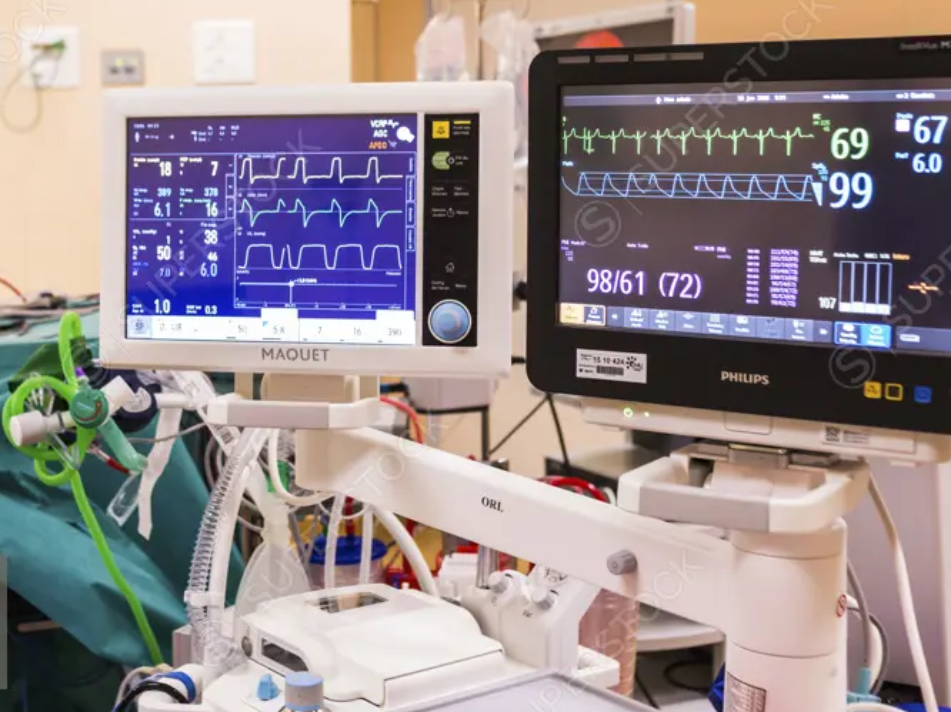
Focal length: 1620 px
[INFO] depth of the green flexible hose at (76,465): 1.7 meters
[INFO] farther item, the clear plastic tubing at (217,558) vs the philips patient monitor at (783,231): the clear plastic tubing
[INFO] the spot at pixel (810,323) or the spot at pixel (89,590) nearer camera: the spot at pixel (810,323)
[INFO] farther item, the spot at pixel (688,370) vs the spot at pixel (526,634): the spot at pixel (526,634)
[INFO] spatial distance the clear plastic tubing at (217,558) to the philips patient monitor at (783,231): 0.6 meters
